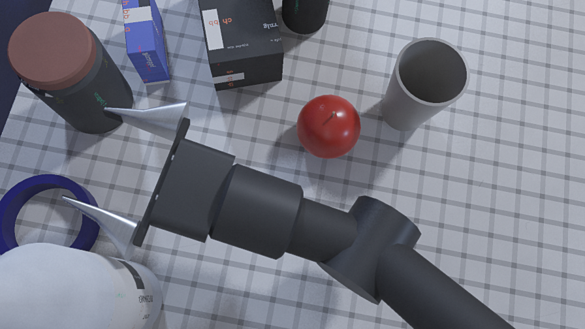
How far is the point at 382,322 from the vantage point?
1.540ft

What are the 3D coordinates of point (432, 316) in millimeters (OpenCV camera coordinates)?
(99, 108, 330)

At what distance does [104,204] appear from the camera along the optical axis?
1.594ft

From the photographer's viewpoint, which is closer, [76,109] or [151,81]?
[76,109]

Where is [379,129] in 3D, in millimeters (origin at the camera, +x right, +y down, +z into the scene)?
(97, -39, 524)

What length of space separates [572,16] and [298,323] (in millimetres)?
495

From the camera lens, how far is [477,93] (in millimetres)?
542

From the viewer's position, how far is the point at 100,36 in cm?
53.6

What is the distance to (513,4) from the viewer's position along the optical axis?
1.893 feet

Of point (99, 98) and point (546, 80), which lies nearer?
point (99, 98)

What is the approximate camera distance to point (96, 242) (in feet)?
1.560

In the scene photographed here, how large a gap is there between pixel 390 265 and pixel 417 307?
0.119 feet

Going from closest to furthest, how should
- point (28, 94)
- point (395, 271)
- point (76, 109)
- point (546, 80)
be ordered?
point (395, 271)
point (76, 109)
point (28, 94)
point (546, 80)

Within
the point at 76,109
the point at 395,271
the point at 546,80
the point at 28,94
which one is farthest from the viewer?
the point at 546,80

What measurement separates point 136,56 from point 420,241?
0.347 meters

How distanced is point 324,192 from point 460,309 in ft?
0.681

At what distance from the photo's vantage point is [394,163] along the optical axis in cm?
51.5

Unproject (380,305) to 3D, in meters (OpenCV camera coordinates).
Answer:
(0.089, 0.143, 0.474)

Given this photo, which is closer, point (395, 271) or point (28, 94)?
point (395, 271)

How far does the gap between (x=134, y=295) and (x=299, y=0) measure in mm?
326

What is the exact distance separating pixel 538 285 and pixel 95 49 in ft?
1.614

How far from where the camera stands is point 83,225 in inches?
17.94

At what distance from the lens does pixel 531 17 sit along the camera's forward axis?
57.3 cm
